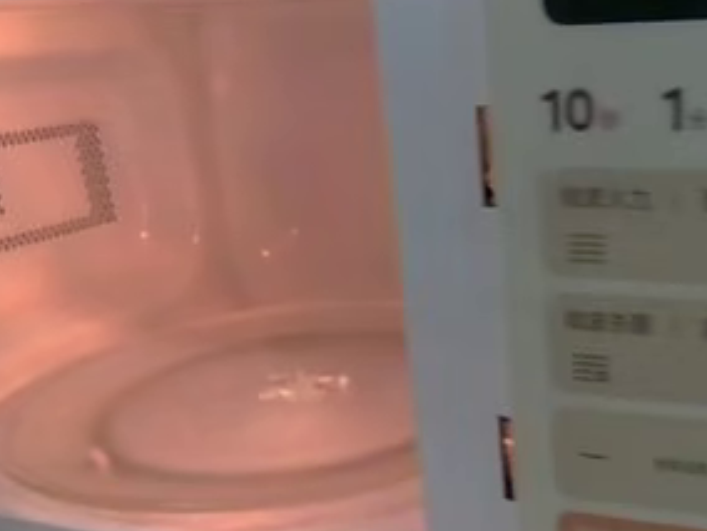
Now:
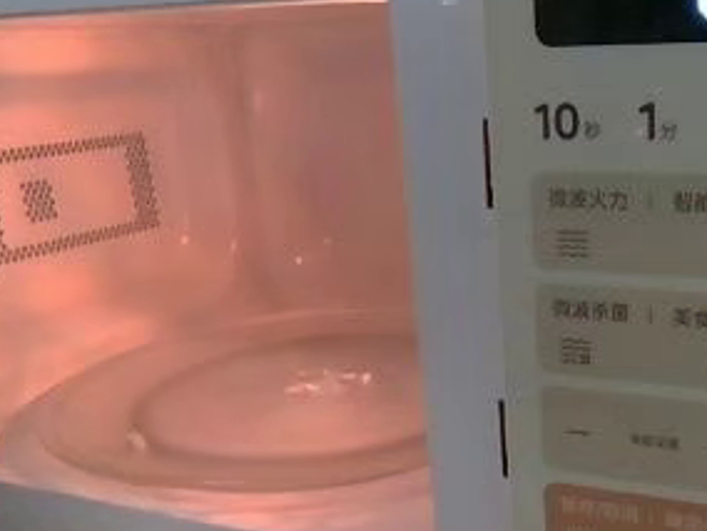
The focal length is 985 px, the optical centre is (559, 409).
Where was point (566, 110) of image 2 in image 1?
[579, 98]
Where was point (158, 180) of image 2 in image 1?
[112, 172]
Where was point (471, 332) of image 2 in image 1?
[472, 347]
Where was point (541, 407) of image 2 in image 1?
[552, 429]
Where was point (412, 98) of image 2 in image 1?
[400, 85]
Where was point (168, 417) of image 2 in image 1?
[131, 431]
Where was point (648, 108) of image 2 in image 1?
[674, 94]
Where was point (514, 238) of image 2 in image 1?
[519, 242]
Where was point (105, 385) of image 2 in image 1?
[63, 394]
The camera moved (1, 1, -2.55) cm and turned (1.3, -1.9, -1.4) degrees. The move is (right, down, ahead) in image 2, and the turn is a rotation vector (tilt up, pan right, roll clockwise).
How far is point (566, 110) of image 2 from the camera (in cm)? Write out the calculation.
Match in image 1: (579, 98)
Lens distortion: small
Without the rotation = (579, 98) rotated by (-1.3, 1.9, 1.4) degrees = (619, 123)
Shift in x = 619 - 566 = 53 px
Pixels from centre = 619 - 559 = 60 px
Depth = (focal length * move right - pixels from centre * move ahead) / shift = (985 * 1 - 60 * (-2.55)) / 53 = (985 - (-153)) / 53 = 1138 / 53 = 21.5 cm
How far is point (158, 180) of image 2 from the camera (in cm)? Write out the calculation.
Match in image 1: (112, 172)
Lens distortion: small
Without the rotation = (112, 172) rotated by (-1.3, 1.9, 1.4) degrees = (159, 188)
Shift in y = 188 - 180 = 8 px, too small to triangulate
Depth by eye ≈ 54.8 cm
